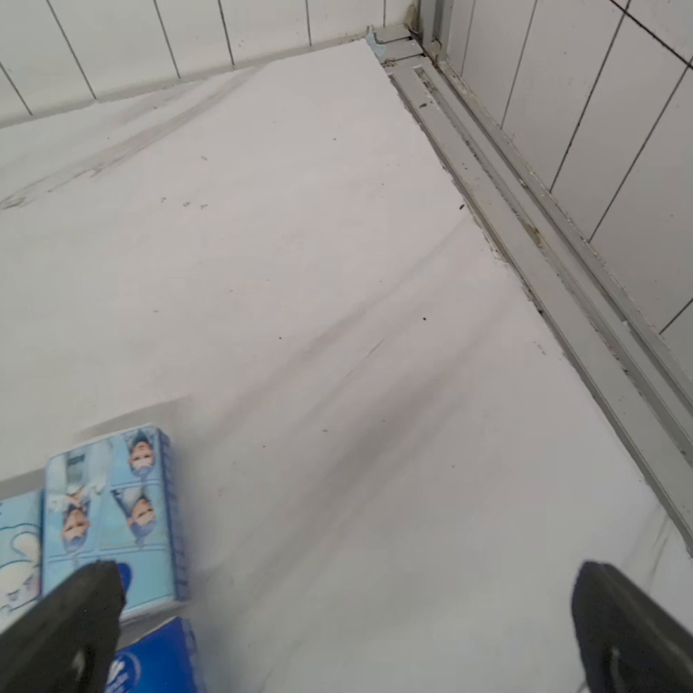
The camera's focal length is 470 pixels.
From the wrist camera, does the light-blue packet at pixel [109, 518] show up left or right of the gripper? Left
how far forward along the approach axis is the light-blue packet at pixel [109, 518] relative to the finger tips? 8.3 cm
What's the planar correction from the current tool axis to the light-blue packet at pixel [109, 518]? 10.3 cm to the left, 7.5 cm down
